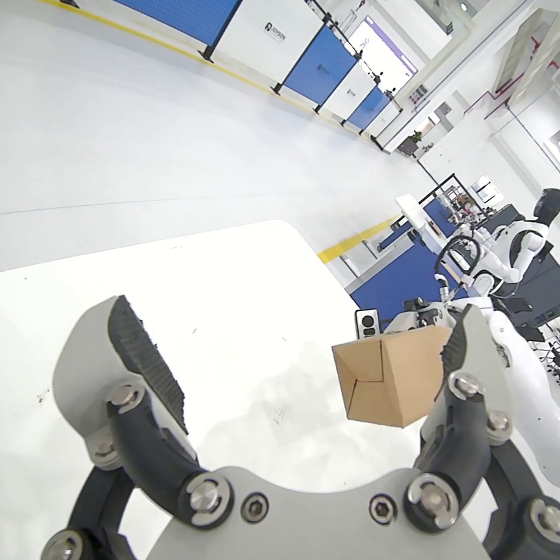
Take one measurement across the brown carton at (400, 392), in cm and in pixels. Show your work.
True size ≈ 8.0 cm
Edge pixels: (390, 334), (406, 425)
Apparent size = √((406 − 390)² + (425 − 334)²) = 92 px
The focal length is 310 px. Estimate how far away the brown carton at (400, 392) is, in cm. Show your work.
Depth = focal length × true size ÷ apparent size = 310 × 8.0 ÷ 92 = 27.0 cm
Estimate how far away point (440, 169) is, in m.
6.527
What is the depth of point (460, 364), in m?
0.097
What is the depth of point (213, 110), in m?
2.530
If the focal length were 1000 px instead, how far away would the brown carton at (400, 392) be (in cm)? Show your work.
Depth = focal length × true size ÷ apparent size = 1000 × 8.0 ÷ 92 = 87.0 cm
